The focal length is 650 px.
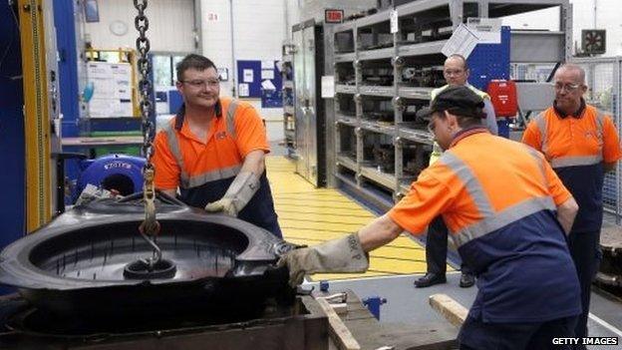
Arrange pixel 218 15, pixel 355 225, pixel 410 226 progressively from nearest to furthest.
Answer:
1. pixel 410 226
2. pixel 355 225
3. pixel 218 15

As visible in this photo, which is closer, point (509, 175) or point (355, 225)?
point (509, 175)

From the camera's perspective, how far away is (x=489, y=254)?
220 cm

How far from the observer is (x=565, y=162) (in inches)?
149

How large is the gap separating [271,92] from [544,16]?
6638 mm

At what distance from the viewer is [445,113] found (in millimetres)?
2371

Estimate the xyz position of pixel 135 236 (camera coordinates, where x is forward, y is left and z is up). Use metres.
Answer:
(2.21, 0.60, -0.21)

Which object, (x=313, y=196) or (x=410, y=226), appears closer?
(x=410, y=226)

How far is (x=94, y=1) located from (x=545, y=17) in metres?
9.76

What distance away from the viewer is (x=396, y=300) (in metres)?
4.73

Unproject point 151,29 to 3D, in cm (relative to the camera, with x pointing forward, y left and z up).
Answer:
(1595, 392, 357)

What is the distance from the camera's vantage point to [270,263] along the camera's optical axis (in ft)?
5.82

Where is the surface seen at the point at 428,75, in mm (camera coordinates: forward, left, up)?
(6480, -1167, 993)

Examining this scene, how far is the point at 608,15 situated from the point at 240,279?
42.7 feet

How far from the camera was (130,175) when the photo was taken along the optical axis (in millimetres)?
4918

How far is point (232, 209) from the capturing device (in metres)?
2.64

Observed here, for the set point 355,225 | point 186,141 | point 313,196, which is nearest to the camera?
point 186,141

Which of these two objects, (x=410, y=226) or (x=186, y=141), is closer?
(x=410, y=226)

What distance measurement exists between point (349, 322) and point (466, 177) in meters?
1.08

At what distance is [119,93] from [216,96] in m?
5.41

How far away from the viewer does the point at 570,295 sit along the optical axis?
223 centimetres

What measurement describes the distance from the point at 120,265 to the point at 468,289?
11.0ft

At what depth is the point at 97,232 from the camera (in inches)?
84.3
